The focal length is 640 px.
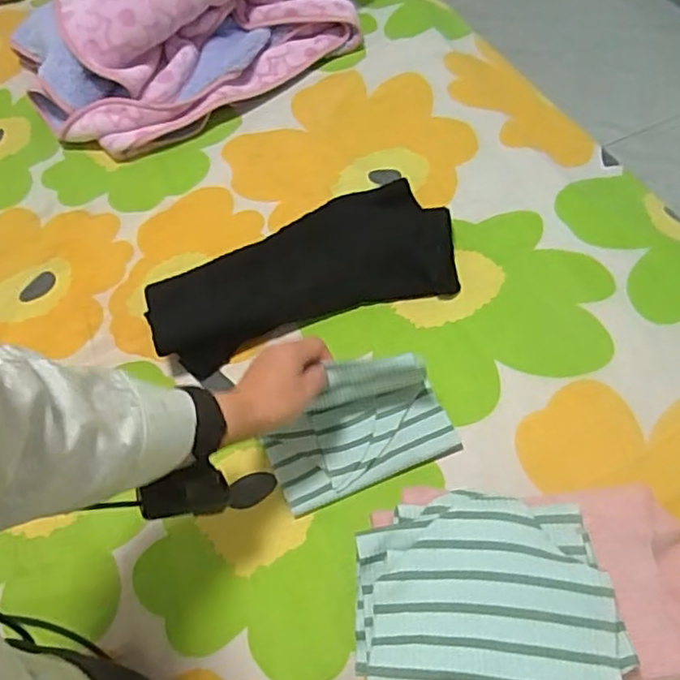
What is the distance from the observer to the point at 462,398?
2.164 feet

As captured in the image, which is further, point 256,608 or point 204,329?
point 204,329

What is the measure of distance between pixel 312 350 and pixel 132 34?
2.008 ft

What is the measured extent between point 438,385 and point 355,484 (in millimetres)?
137

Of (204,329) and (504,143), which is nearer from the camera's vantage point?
(204,329)

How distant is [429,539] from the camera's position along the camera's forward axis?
0.508 metres

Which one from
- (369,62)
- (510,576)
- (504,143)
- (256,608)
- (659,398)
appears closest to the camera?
(510,576)

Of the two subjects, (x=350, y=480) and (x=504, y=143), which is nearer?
(x=350, y=480)

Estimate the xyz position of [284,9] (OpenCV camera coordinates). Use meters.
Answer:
(-0.086, -0.512, 0.998)

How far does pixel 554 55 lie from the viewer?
179.2 cm

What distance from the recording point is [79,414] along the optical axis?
40.3 cm

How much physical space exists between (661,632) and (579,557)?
0.087 m

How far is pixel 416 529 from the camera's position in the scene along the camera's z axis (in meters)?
0.514

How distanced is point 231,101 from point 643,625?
33.03 inches

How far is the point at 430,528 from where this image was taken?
513 mm

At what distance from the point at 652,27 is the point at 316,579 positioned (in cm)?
180.5

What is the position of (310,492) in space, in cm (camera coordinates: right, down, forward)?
(-2.8, 14.5, 61.2)

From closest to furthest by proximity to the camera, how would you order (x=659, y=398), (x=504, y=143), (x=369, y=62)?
(x=659, y=398), (x=504, y=143), (x=369, y=62)

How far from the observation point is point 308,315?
722 mm

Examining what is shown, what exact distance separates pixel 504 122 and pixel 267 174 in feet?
1.080

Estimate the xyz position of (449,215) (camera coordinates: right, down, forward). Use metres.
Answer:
(0.133, -0.152, 0.784)

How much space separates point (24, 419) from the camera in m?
0.365

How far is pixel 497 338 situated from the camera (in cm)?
68.9
